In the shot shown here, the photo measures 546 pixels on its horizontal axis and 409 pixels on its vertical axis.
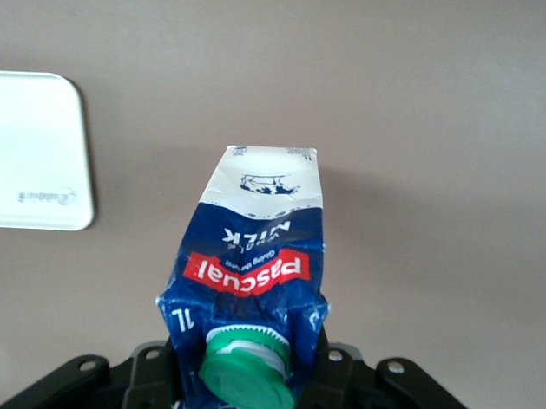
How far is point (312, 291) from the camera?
11.3 centimetres

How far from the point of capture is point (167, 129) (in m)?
0.46

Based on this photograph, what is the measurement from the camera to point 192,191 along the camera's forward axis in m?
0.49

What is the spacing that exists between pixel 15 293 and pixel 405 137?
65.3 centimetres

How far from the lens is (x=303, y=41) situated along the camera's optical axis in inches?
16.65

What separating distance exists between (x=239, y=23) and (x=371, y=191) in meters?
0.28

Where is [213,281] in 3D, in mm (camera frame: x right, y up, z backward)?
(-21, -28, -121)

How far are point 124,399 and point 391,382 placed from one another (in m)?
0.08

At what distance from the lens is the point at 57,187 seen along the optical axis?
0.49 metres

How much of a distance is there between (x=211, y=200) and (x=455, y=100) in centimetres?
39.9

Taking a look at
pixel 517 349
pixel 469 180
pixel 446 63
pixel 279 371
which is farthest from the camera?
pixel 517 349

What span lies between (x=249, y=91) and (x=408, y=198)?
26.5cm

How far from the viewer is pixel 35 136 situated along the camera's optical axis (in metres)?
0.47

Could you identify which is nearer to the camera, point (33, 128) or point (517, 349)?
point (33, 128)

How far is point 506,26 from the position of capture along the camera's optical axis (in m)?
0.41

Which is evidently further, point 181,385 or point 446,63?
point 446,63

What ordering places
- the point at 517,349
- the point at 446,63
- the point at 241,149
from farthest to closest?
the point at 517,349 → the point at 446,63 → the point at 241,149

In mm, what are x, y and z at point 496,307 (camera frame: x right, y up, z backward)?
(349, -161, -515)

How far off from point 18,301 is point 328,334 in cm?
51.3

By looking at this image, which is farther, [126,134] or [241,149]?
[126,134]

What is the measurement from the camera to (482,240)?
1.593 ft

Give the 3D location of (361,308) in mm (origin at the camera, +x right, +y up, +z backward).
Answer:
(140, -165, -527)

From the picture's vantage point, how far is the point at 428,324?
0.53m
